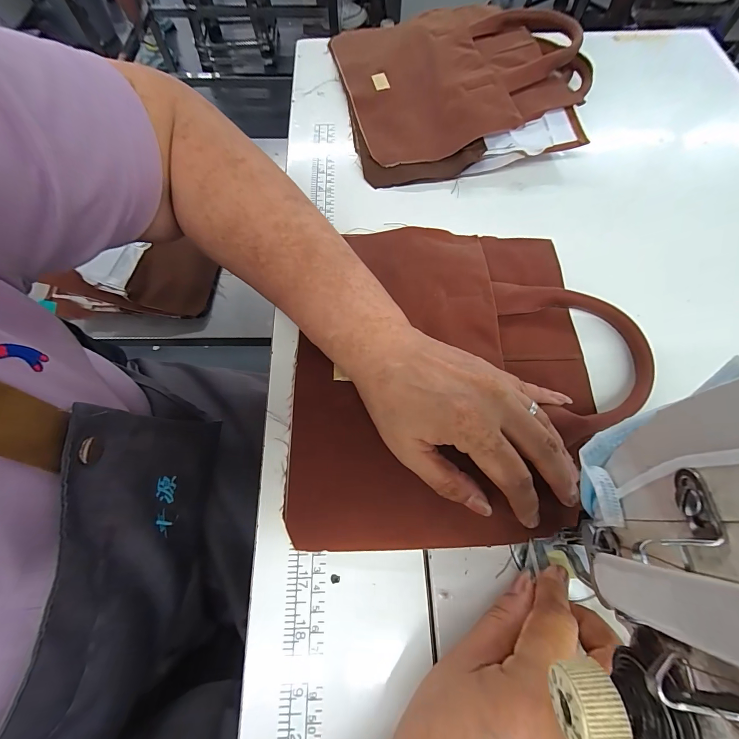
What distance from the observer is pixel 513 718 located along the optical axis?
13.4cm

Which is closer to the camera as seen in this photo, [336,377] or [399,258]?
[336,377]

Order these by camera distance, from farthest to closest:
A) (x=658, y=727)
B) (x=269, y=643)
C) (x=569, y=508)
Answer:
(x=569, y=508), (x=269, y=643), (x=658, y=727)

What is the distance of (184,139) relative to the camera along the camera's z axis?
0.729ft

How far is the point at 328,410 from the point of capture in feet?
0.828

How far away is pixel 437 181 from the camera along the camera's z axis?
347mm

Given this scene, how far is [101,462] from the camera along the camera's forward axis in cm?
19.0

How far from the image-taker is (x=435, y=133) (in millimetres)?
358

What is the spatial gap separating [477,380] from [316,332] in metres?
0.107

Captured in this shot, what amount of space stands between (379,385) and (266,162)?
0.573 ft

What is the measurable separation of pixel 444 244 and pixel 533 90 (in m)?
0.224

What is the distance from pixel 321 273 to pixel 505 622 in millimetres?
224

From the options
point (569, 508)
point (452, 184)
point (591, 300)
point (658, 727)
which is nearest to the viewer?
point (658, 727)

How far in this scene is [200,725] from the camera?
0.313 meters

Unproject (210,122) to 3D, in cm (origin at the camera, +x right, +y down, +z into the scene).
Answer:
(-10.6, -16.5, 23.2)

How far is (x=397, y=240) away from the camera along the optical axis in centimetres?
30.4

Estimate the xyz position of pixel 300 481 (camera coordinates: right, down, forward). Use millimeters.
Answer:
(-46, 75, 233)

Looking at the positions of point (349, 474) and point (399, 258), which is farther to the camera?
point (399, 258)

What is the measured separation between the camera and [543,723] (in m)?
0.129

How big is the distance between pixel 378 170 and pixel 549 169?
0.175 m

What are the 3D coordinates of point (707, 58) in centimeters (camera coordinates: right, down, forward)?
(41.2, -37.9, 42.3)

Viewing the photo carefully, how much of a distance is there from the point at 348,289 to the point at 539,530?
0.196 metres

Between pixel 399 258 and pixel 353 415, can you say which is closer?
pixel 353 415
